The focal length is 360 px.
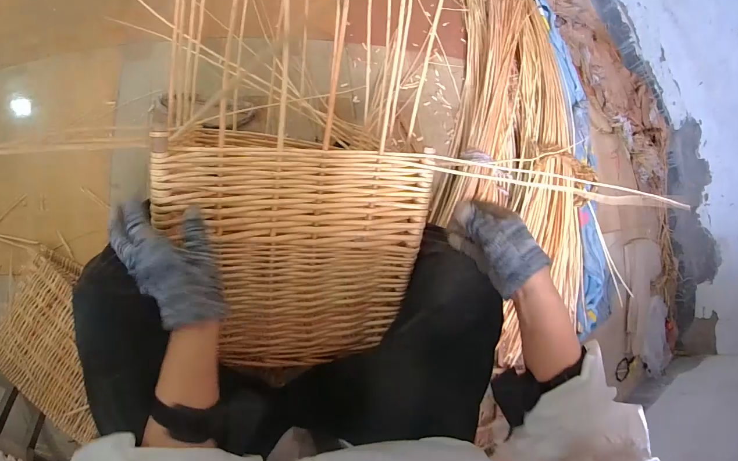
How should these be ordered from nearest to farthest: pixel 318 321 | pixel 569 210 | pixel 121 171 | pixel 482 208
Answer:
pixel 482 208, pixel 318 321, pixel 121 171, pixel 569 210

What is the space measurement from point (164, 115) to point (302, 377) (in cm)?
63.4

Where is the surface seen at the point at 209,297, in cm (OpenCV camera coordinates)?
(-13.7, 6.0, 28.7)

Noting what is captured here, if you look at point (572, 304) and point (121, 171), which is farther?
point (572, 304)

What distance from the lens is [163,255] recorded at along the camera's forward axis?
0.875 feet

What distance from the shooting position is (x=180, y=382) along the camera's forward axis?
256 mm

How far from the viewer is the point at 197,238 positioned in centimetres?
30.1

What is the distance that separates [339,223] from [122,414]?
31.2cm

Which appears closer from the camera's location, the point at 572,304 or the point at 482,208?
the point at 482,208

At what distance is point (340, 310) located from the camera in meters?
0.446

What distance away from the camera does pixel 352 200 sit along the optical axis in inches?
15.77

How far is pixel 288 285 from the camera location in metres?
0.409

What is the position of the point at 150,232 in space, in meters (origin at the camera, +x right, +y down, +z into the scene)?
(-0.190, 0.003, 0.272)

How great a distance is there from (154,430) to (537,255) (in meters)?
0.382

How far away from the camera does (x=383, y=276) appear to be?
45.3 centimetres

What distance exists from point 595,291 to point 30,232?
151.9cm

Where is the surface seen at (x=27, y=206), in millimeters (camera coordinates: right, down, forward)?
(-746, -47, 522)

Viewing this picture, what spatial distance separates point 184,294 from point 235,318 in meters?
0.141

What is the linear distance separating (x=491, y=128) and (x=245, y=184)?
2.408 feet

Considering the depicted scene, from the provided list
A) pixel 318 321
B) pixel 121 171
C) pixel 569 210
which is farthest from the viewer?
pixel 569 210

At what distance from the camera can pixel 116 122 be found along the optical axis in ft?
2.091

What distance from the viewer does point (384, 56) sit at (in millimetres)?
887
